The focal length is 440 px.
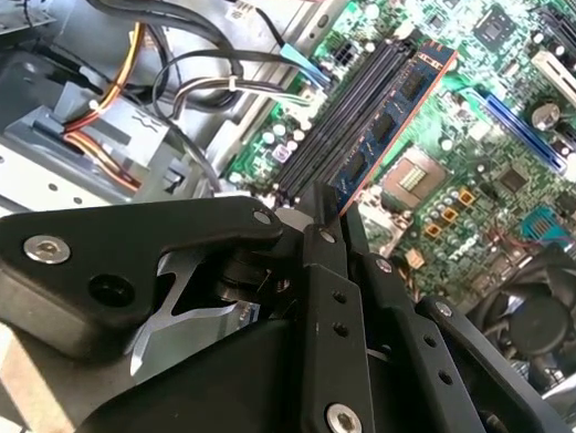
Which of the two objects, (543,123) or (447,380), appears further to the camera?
(543,123)

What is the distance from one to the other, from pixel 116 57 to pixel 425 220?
25.5cm

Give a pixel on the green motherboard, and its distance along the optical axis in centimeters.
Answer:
(500, 126), 31.4 centimeters

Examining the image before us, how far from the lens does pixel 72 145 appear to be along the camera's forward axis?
1.012 ft

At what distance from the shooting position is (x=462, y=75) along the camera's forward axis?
0.296 meters

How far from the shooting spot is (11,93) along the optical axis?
24.8 cm

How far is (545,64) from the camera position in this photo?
0.917ft

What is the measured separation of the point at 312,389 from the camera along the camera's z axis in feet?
0.212

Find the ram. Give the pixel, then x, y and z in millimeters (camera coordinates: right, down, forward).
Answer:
[393, 126], at (34, -29, 139)

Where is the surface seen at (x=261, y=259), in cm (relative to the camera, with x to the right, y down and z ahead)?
(-0.6, 1.1, 10.9)

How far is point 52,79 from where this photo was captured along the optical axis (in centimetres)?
26.0

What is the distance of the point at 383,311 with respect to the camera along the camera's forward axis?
100 mm

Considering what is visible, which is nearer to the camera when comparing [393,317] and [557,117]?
[393,317]

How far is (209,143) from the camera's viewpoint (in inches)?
12.85

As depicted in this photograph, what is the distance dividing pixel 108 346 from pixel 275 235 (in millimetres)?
51

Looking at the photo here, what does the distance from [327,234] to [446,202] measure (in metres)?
0.241

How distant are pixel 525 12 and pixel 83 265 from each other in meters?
0.310

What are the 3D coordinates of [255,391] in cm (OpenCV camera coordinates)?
(-0.5, 2.8, 7.0)

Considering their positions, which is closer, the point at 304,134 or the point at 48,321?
the point at 48,321
